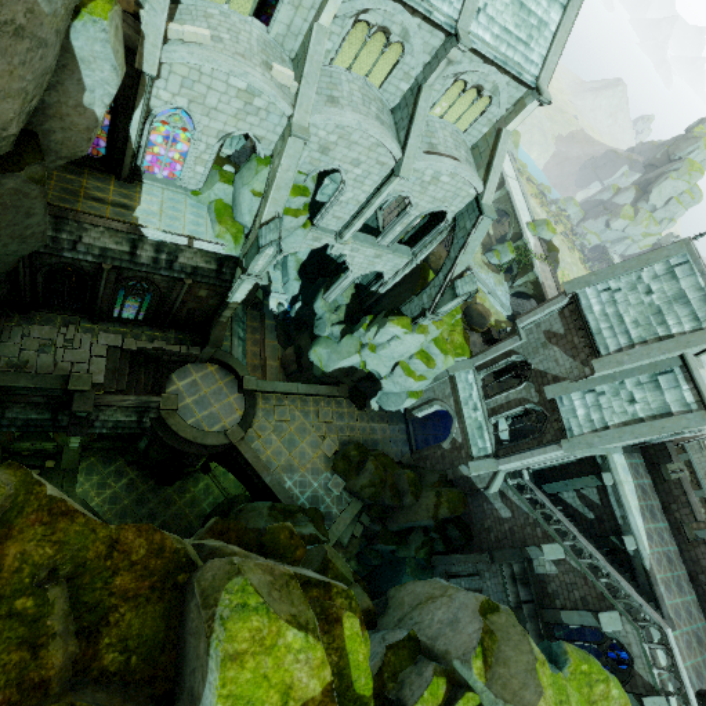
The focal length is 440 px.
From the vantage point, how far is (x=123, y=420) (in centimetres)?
2522

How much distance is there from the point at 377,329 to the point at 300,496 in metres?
11.7

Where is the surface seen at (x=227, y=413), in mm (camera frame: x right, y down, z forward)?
(-7893, 3729, 28338)

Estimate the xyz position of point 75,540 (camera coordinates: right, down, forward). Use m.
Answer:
(-5.60, 3.76, 9.34)

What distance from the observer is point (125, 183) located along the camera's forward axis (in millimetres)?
20443

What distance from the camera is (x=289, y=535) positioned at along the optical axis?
1515 centimetres

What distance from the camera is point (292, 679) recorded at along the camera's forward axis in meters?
8.49

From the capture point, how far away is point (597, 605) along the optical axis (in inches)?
916

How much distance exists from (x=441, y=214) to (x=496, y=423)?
14.9m

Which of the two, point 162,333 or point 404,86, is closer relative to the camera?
point 404,86

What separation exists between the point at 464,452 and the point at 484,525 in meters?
4.88

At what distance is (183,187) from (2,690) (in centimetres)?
1973

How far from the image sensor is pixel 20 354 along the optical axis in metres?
22.4

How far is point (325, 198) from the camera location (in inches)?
1602

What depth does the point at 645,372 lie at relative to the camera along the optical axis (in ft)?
74.8

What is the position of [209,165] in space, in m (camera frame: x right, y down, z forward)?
(-6.84, -9.01, 20.69)

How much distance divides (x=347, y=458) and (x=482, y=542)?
1045cm

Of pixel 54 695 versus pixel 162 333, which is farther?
pixel 162 333

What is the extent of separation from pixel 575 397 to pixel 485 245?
4157cm

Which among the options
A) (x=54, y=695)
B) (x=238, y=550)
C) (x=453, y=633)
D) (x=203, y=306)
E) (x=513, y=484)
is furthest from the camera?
(x=513, y=484)

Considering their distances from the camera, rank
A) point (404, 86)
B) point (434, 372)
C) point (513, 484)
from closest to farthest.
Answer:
point (404, 86), point (513, 484), point (434, 372)

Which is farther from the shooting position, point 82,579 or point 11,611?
point 82,579

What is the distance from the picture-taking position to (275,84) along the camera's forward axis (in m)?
17.6
